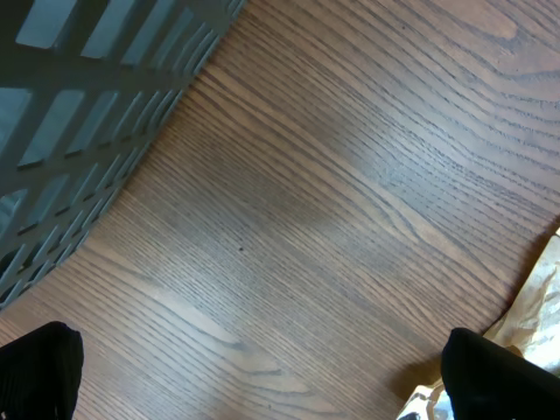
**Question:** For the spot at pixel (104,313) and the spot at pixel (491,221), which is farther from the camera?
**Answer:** spot at pixel (104,313)

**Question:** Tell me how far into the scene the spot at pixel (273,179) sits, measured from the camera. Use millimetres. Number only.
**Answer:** 269

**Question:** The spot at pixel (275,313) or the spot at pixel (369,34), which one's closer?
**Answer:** spot at pixel (369,34)

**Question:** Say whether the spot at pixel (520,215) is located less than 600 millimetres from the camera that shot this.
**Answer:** Yes.

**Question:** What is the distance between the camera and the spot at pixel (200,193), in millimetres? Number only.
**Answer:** 277

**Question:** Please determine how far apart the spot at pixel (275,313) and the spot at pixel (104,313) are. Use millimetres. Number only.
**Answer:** 145

